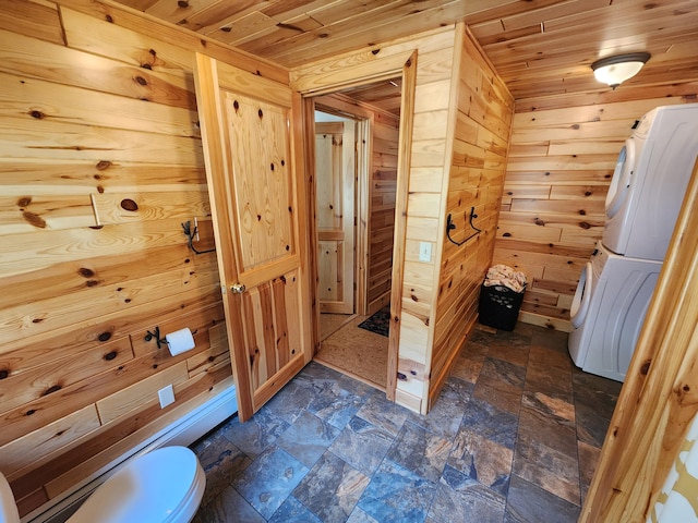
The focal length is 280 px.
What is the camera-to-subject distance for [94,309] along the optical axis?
3.88 feet

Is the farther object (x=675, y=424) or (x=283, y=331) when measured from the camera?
(x=283, y=331)

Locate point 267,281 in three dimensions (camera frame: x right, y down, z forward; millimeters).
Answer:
(-503, 125, 1743)

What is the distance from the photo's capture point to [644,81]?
2045 mm

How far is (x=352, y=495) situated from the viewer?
1354mm

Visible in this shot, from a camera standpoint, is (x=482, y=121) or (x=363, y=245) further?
(x=363, y=245)

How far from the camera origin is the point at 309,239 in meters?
2.11

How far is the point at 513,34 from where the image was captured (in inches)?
52.9

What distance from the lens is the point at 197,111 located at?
1.37 m

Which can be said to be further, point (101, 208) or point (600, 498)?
point (101, 208)

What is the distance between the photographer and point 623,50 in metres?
1.52

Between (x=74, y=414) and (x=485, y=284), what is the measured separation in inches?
118

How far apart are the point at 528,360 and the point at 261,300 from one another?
222 centimetres

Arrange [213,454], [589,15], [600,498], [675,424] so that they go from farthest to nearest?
[213,454] → [589,15] → [600,498] → [675,424]

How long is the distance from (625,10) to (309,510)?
2508 mm

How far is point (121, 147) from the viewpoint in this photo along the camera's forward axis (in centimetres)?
119

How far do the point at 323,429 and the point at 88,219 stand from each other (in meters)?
1.60

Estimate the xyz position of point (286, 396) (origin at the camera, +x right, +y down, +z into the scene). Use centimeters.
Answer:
(-44, 95, 198)

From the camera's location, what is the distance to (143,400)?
1.40 m

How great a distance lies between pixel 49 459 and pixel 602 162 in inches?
157

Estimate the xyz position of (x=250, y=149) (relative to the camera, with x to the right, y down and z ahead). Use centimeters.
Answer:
(-53, -60, 150)

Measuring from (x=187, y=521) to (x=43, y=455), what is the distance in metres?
0.66

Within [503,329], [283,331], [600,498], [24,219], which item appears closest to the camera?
[600,498]
